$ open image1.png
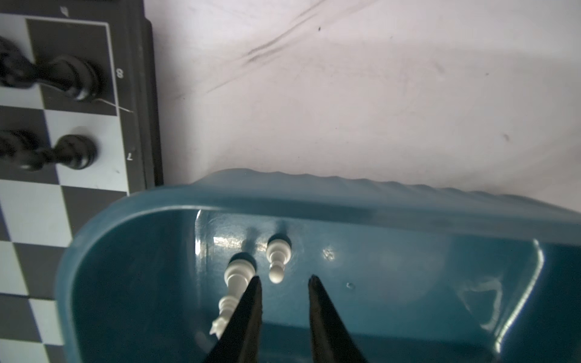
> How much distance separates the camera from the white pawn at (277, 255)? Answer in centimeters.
approximately 12.2 cm
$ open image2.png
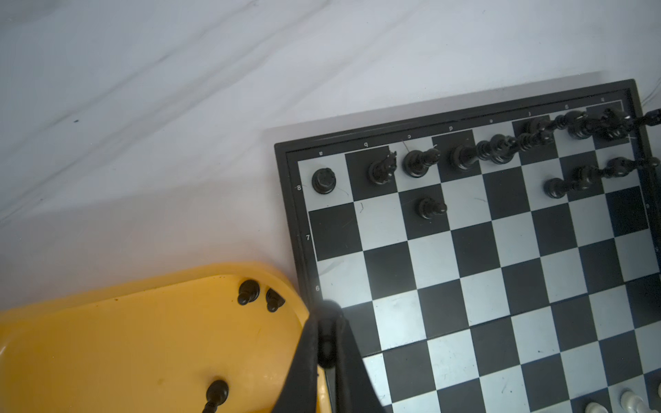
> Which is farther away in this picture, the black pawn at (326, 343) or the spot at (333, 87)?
the spot at (333, 87)
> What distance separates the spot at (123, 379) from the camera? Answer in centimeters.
approximately 17.3 cm
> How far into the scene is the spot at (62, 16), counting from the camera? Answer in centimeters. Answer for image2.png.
approximately 18.4 cm
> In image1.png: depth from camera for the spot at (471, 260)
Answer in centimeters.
approximately 12.7 cm
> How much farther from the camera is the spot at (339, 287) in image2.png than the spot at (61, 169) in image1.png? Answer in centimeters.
6.9 cm
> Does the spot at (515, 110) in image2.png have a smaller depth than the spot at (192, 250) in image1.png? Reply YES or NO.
NO
